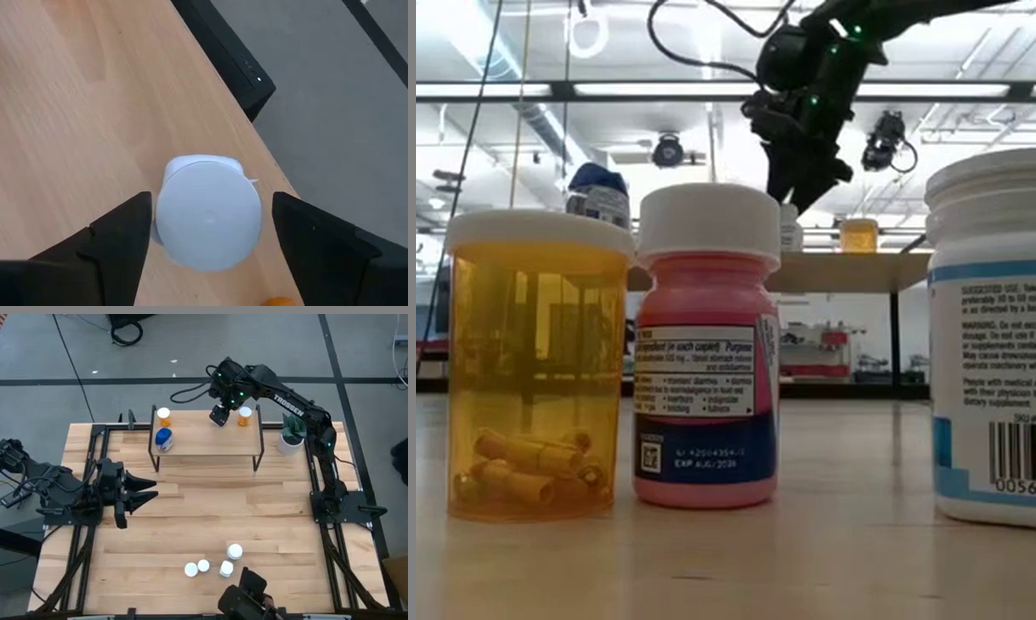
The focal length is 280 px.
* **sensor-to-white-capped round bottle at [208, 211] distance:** 9.6 cm
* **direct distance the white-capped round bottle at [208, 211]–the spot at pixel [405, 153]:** 127.1 cm
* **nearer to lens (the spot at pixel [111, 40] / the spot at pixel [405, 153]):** the spot at pixel [111, 40]
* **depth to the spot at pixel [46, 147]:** 18.8 cm
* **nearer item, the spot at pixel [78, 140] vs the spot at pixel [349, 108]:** the spot at pixel [78, 140]
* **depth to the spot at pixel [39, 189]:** 18.3 cm
